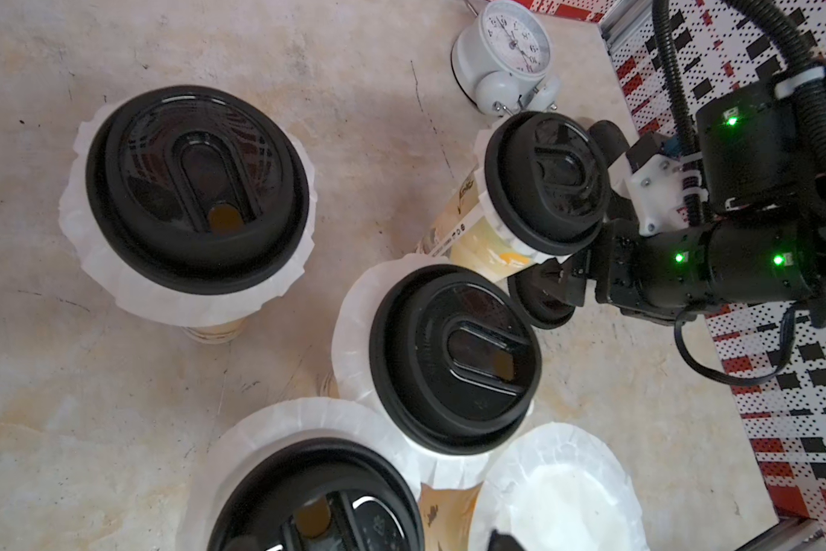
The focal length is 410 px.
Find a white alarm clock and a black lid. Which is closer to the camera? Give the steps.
White alarm clock: pixel (499, 58), depth ≈ 45.5 cm
Black lid: pixel (198, 186), depth ≈ 16.5 cm
Depths: 16.5 < 45.5
Closer: black lid
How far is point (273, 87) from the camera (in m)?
0.407
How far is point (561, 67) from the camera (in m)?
0.581
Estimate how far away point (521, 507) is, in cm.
19.7
